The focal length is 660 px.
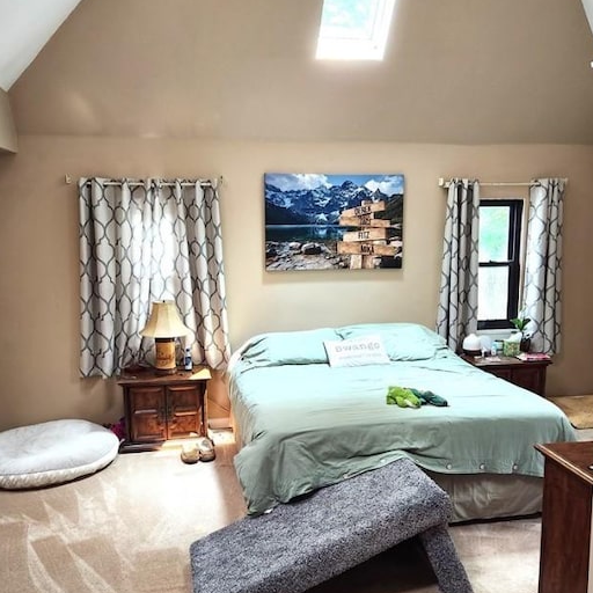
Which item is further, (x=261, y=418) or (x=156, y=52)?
(x=156, y=52)

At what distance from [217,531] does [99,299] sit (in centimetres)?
225

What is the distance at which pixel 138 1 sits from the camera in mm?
4201

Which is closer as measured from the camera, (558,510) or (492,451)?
(558,510)

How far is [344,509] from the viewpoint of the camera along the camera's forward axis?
314 cm

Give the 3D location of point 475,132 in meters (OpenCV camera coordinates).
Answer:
(1.48, -1.35, 5.54)

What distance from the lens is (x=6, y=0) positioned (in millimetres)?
3312

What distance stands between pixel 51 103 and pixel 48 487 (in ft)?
8.71

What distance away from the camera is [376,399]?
4.02m

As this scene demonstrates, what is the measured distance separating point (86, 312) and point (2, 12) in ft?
7.44

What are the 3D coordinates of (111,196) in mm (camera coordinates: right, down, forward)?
(-1401, -758, 5099)

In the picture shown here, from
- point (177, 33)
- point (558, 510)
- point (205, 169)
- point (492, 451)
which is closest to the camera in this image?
point (558, 510)

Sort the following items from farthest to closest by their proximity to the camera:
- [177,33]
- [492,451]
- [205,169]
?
[205,169] > [177,33] > [492,451]

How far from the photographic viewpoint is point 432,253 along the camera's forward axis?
5.72 meters

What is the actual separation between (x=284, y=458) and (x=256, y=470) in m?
0.16

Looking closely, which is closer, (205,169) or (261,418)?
(261,418)

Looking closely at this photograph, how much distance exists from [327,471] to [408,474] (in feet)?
1.55

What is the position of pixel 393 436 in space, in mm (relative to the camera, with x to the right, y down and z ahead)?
(525, 757, 3573)

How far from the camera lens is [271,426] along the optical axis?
3609 mm

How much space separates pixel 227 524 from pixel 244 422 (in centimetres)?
64

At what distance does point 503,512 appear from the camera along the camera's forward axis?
3722 millimetres

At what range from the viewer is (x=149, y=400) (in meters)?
4.97

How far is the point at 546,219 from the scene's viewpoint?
18.8 ft
